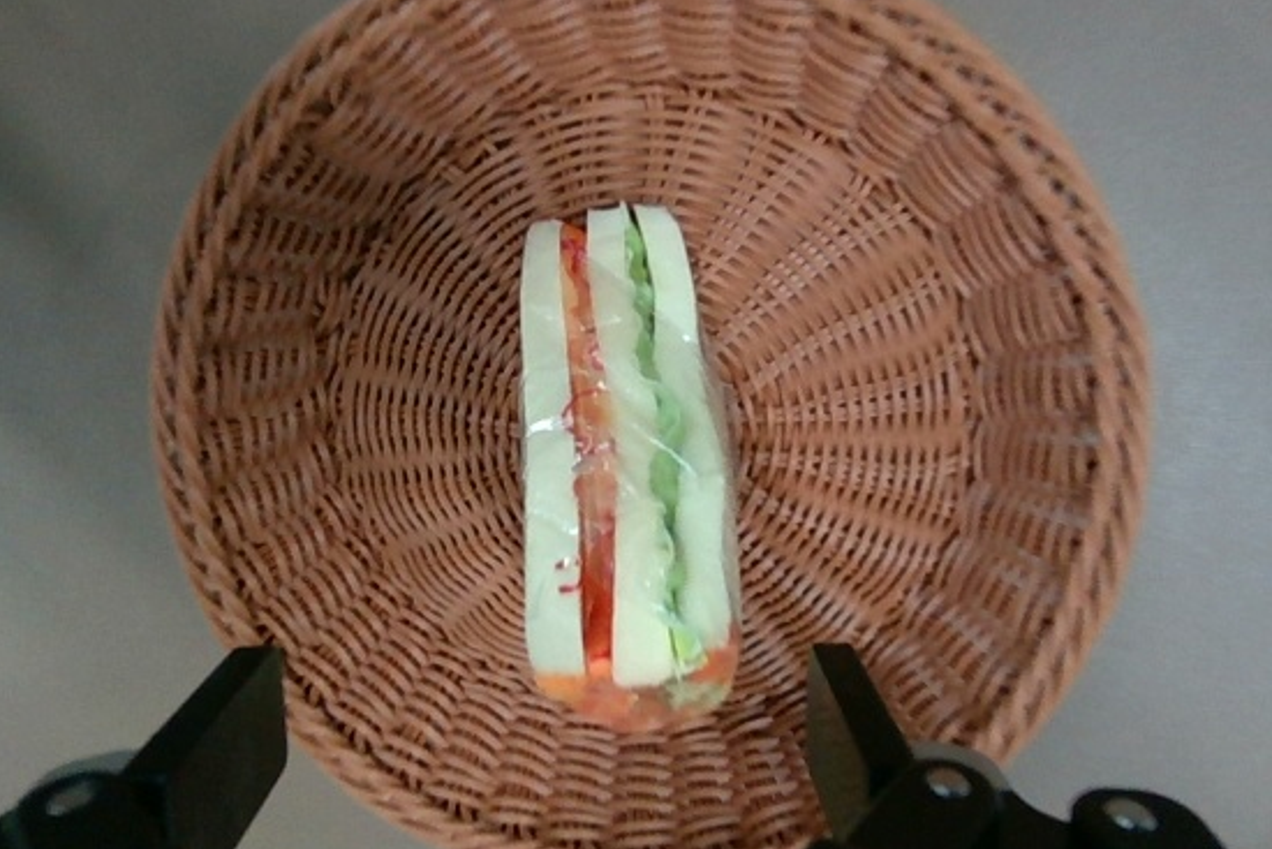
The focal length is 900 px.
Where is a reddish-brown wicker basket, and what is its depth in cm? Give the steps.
Location: (921, 322)
Opposite edges: (216, 623), (1079, 163)
Size in pixels = sqrt((1079 - 216)**2 + (623 - 163)**2) = 978 px
Actual size ~ 28.9 cm
Depth = focal length * actual size / size in pixels = 900 * 28.9 / 978 = 26.6 cm
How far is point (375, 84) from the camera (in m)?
0.261
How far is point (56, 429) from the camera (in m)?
0.347
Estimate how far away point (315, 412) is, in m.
0.310
